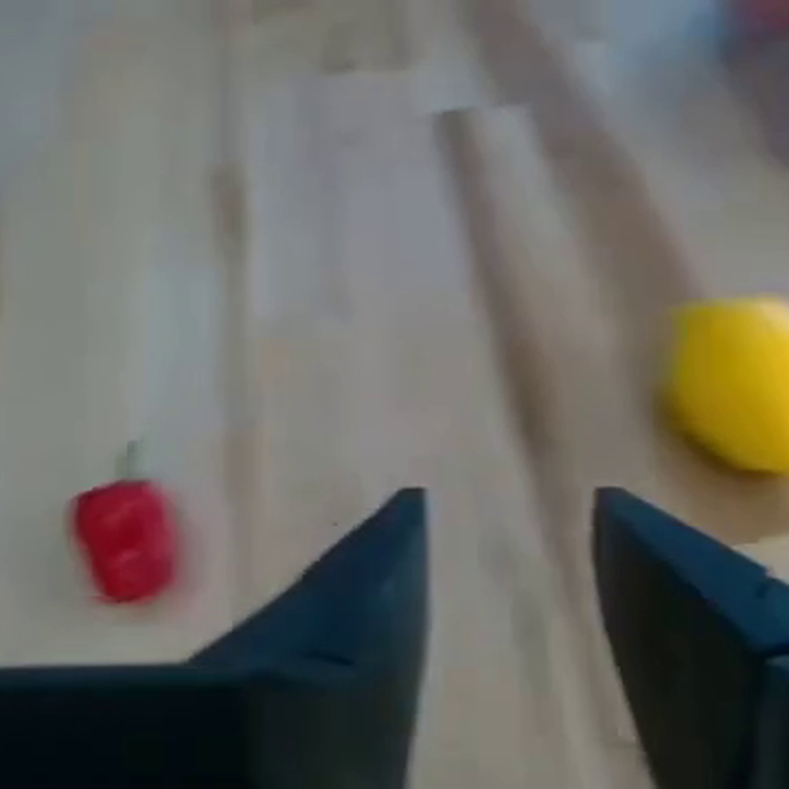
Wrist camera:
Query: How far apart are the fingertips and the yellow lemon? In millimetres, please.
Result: 135mm
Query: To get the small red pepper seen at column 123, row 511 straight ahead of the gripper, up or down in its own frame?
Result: Down
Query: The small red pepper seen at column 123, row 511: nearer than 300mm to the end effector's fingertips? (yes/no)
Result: Yes
